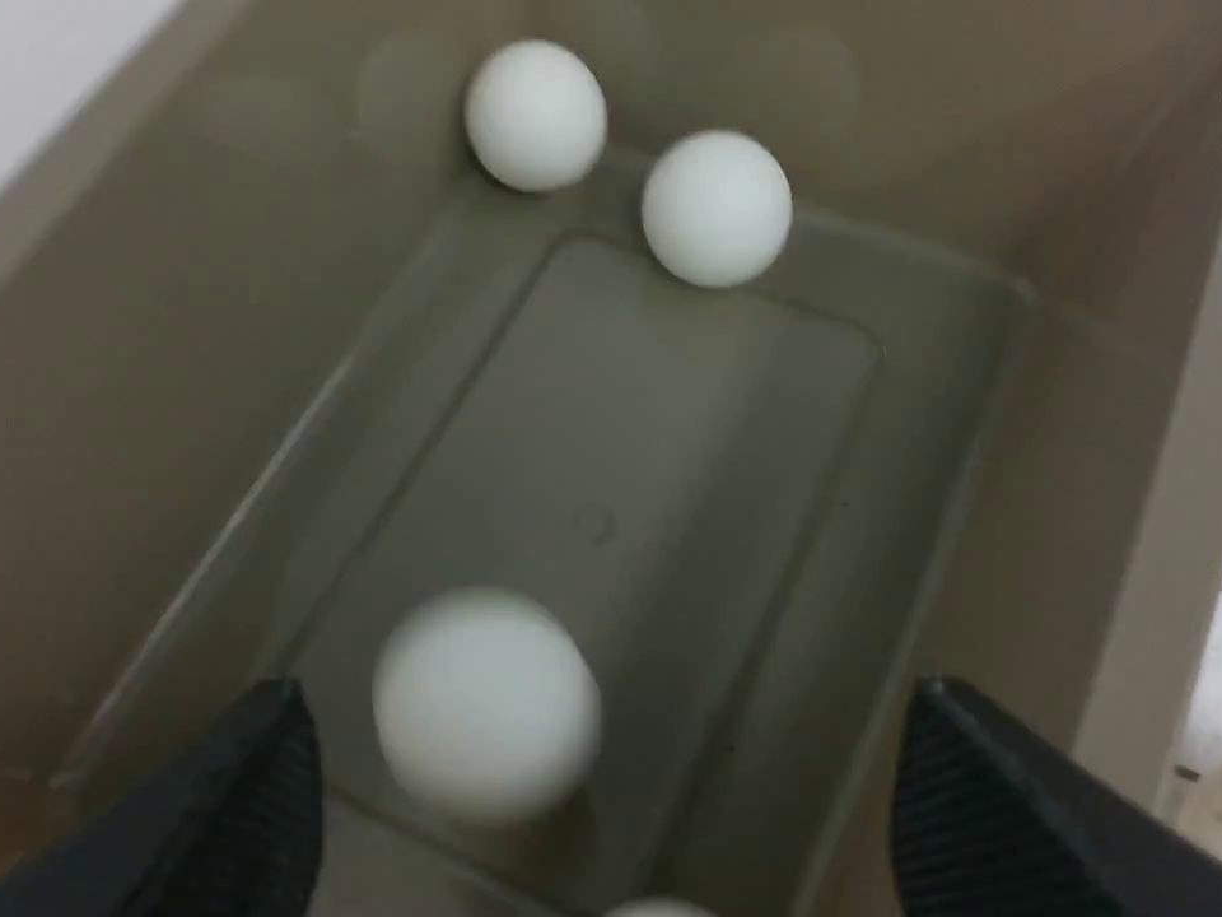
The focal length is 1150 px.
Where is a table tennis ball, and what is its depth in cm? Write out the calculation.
Pixel: (713, 189)
Opposite edges: (716, 131), (716, 287)
Size in pixels = 287 - 131 = 156 px
True size ≈ 3.9 cm
Depth = focal length * true size / size in pixels = 1150 * 3.9 / 156 = 28.8 cm
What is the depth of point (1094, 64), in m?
0.266
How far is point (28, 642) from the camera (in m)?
0.246
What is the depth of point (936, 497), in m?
0.277
